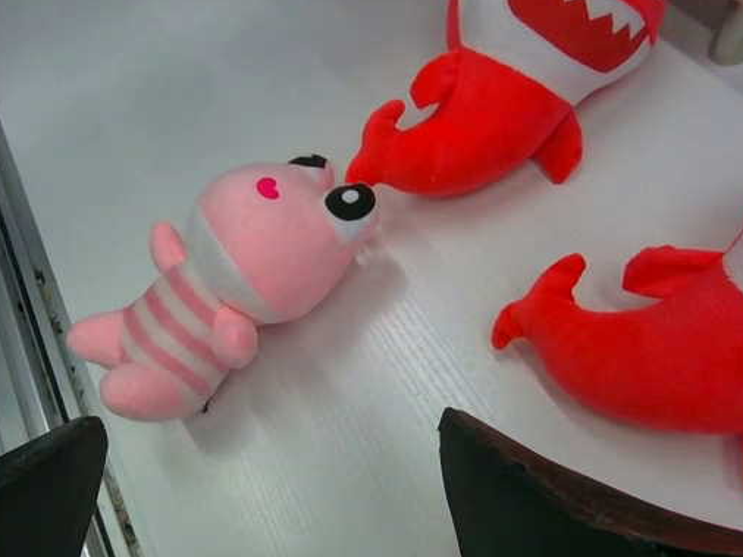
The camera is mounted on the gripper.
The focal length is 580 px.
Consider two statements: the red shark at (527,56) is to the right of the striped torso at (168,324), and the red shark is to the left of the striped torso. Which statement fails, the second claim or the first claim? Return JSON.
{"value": "the second claim"}
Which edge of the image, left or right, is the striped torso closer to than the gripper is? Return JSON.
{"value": "left"}
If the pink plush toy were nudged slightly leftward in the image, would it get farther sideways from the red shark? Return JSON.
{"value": "yes"}
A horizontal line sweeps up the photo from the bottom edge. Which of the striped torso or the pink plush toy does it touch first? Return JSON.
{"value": "the striped torso"}
